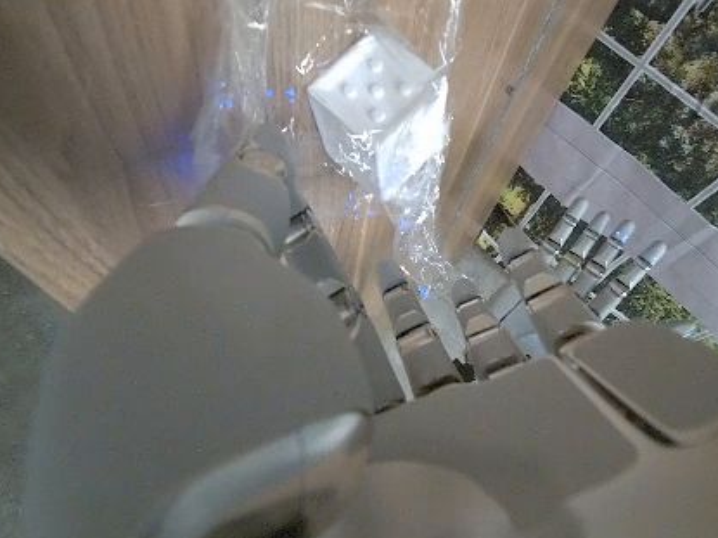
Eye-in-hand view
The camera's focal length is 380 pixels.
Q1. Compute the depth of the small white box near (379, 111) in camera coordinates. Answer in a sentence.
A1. Relative to the camera, the small white box near (379, 111) sits at a depth of 20.0 cm.

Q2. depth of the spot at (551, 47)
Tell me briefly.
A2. The depth of the spot at (551, 47) is 46.1 cm.

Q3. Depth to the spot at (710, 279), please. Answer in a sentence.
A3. The spot at (710, 279) has a depth from the camera of 63.0 cm.

